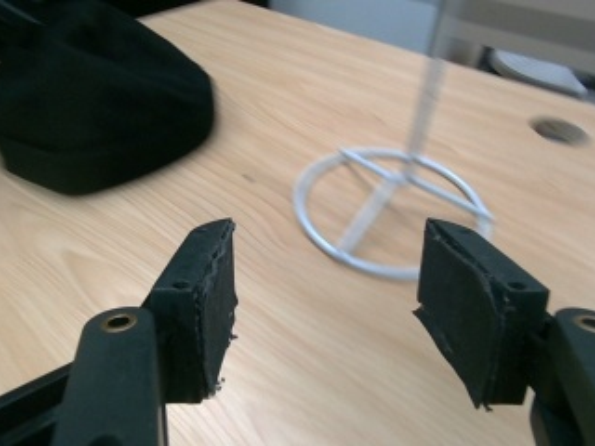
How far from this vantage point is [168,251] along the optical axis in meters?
0.256

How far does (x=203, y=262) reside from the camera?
0.079 metres

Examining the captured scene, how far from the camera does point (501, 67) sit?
1.715 m

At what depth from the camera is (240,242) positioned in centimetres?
26.3

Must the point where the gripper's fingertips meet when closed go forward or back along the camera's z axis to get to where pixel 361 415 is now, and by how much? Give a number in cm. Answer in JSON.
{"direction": "forward", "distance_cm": 7.4}

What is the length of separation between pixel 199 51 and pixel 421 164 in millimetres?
325

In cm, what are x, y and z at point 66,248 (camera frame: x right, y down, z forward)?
(-14.7, 1.6, 25.5)

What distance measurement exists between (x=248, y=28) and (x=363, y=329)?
494mm

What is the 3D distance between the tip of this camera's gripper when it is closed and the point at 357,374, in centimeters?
11.4

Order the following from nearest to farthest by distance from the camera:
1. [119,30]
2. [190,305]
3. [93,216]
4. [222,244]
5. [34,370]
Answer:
1. [190,305]
2. [222,244]
3. [34,370]
4. [93,216]
5. [119,30]

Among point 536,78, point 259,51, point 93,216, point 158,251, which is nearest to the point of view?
point 158,251

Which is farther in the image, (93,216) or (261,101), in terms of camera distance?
(261,101)

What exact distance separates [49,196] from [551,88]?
1.826 m

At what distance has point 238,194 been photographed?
0.300 m

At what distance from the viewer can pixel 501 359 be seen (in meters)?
0.072

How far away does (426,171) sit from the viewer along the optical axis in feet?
1.075

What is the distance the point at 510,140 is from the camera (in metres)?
0.369

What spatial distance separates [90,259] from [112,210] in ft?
0.149

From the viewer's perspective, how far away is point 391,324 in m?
0.222

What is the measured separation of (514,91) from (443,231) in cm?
43.1

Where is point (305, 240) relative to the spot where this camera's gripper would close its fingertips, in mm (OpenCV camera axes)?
(-2, 5, 154)

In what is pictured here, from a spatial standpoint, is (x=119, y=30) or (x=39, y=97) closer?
(x=39, y=97)

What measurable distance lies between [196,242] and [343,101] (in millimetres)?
357

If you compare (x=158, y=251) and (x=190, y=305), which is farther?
(x=158, y=251)

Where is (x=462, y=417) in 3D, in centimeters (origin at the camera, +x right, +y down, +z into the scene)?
(7.6, 9.0, 18.7)

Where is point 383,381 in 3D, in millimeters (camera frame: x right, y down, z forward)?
(42, 78, 198)

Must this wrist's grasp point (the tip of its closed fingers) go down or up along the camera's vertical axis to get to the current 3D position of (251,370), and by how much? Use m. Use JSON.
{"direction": "down", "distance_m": 0.067}
